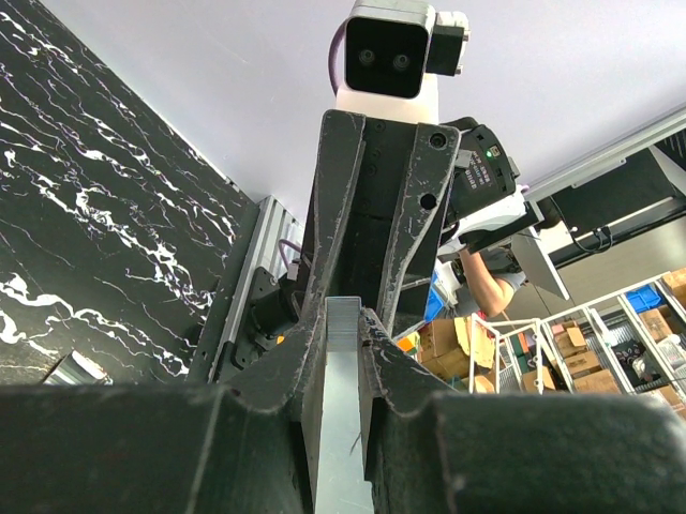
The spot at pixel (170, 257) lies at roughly 56.7 cm from the camera.
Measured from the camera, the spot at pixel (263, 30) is 65.6 cm away.
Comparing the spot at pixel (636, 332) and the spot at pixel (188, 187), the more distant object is the spot at pixel (636, 332).
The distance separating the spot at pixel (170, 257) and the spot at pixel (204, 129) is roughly 30.6 cm.
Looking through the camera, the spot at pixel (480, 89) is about 71.8 cm away.
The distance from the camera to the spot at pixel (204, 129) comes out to 76.0 cm.
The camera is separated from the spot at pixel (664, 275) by 336.0 cm.
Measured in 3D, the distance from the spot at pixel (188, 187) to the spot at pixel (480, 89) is 52.0 cm.
